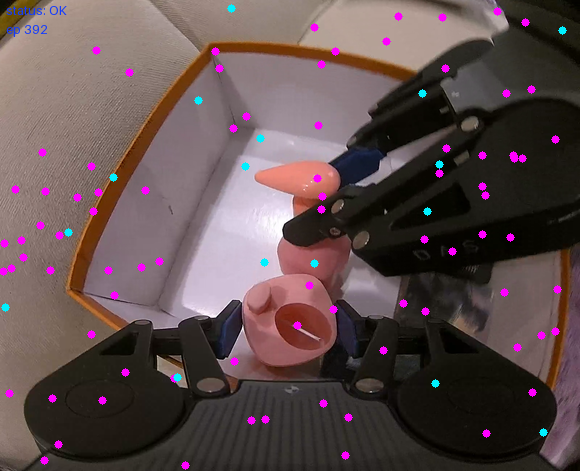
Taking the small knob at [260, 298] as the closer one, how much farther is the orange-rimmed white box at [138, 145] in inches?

I'd say 1.2 in.

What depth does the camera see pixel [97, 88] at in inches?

I'd say 6.5 in.

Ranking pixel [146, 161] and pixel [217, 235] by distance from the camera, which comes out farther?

I'd go with pixel [217, 235].

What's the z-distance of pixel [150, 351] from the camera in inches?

2.8 in.

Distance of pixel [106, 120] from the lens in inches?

Somewhere near 7.2 in.

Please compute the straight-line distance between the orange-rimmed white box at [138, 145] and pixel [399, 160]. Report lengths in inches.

That's roughly 8.8 in.

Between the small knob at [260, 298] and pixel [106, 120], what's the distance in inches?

approx 8.6 in

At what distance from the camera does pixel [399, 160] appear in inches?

Depth: 9.3 in.

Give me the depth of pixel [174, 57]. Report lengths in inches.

8.7 in.

